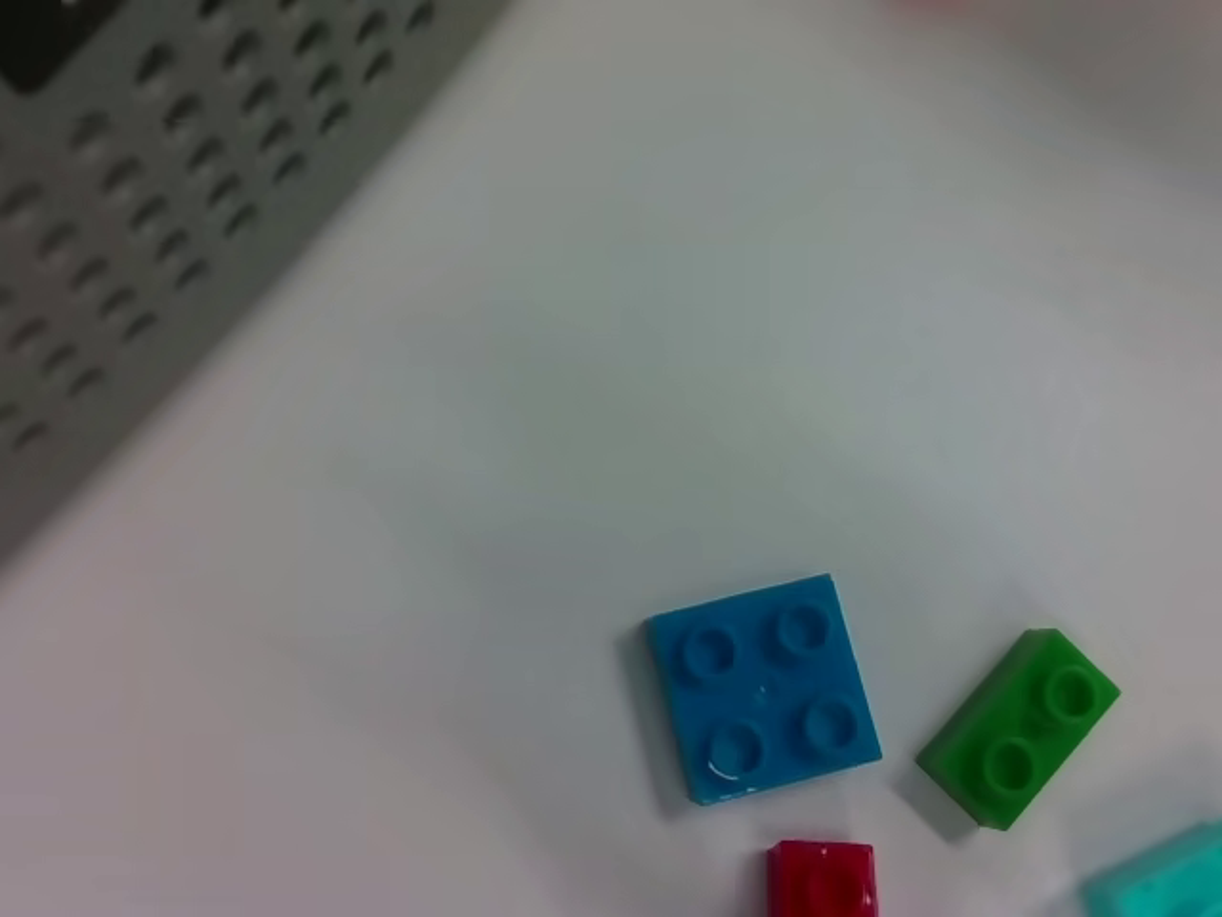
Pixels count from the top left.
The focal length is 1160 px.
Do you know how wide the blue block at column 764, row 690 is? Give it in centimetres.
3.2 centimetres
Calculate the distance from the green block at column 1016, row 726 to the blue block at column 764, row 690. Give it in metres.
0.042 metres
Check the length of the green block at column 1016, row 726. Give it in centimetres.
3.2 centimetres
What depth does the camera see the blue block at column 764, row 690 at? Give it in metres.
0.190 metres
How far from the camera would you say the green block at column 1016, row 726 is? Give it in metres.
0.191 metres
